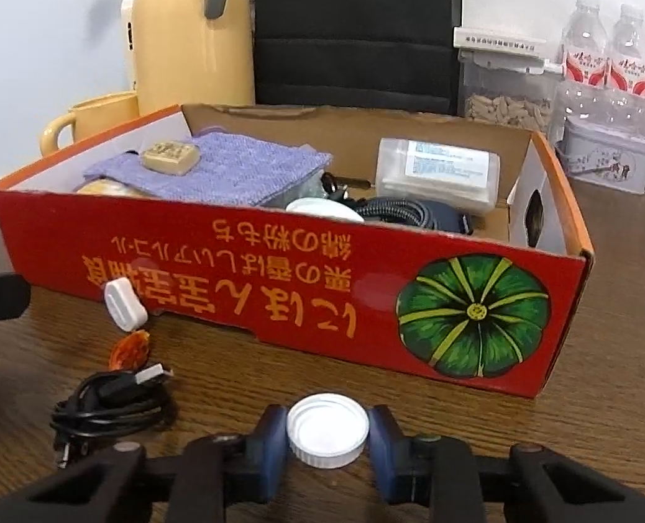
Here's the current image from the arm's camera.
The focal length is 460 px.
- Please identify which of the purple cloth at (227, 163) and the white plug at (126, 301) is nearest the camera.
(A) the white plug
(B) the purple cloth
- (A)
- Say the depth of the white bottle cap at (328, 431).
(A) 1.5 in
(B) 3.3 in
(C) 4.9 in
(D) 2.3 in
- (C)
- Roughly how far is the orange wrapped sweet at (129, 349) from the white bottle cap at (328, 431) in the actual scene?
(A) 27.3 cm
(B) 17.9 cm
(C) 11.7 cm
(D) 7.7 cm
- (C)
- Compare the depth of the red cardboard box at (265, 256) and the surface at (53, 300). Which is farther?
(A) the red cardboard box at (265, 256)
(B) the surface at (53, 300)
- (B)
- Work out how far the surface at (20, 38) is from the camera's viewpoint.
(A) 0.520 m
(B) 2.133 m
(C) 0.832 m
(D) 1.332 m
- (C)
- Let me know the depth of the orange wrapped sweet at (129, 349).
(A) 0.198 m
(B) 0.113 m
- (A)
